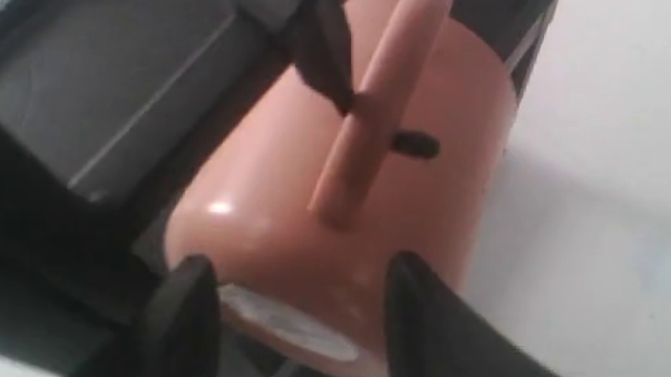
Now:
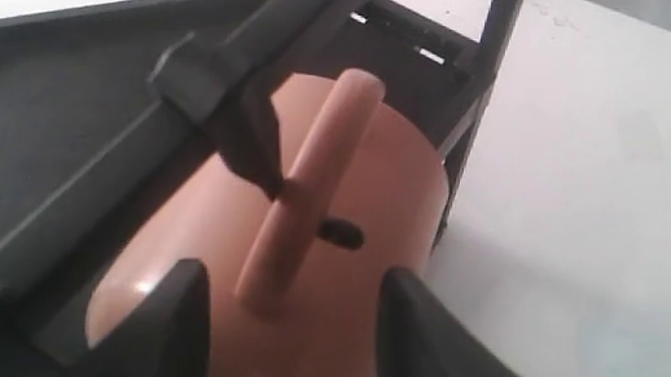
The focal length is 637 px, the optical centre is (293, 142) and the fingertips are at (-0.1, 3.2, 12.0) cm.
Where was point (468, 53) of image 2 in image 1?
out of view
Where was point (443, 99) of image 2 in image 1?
[507, 15]
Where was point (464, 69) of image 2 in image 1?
out of view
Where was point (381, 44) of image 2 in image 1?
out of view
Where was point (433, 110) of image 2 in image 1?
[496, 27]
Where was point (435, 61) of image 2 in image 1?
out of view
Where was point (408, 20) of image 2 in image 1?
out of view
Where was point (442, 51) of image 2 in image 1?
out of view
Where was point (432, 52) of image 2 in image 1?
out of view
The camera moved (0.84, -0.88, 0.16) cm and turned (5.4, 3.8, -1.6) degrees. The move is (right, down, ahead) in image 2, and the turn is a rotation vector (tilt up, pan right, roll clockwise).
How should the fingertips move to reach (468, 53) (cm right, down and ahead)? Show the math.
Same point in image 1: out of view, so can't triangulate
Depth by eye: about 30.6 cm
Right of the camera = (x - centre x) * depth / focal length = (468 - 293) * 30.6 / 637 = 8.4 cm
Down from the camera = (y - centre y) * depth / focal length = (53 - 142) * 30.6 / 637 = -4.3 cm
From the fingertips = (right, down, depth) - fingertips = (8.4, -4.3, 30.6) - (-0.1, 3.2, 12.0) = (8.5, -7.5, 18.6) cm
Between the fingers? no
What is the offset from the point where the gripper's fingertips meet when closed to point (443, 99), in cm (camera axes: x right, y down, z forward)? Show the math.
Same point in image 1: (507, 15)
Lens distortion: small, but there's too little parallax to triangulate reliably
Depth by eye: about 29.4 cm
Right of the camera = (x - centre x) * depth / focal length = (443 - 293) * 29.4 / 637 = 6.9 cm
Down from the camera = (y - centre y) * depth / focal length = (99 - 142) * 29.4 / 637 = -2.0 cm
From the fingertips = (right, down, depth) - fingertips = (6.9, -2.0, 29.4) - (-0.1, 3.2, 12.0) = (7.0, -5.2, 17.4) cm
Between the fingers? no
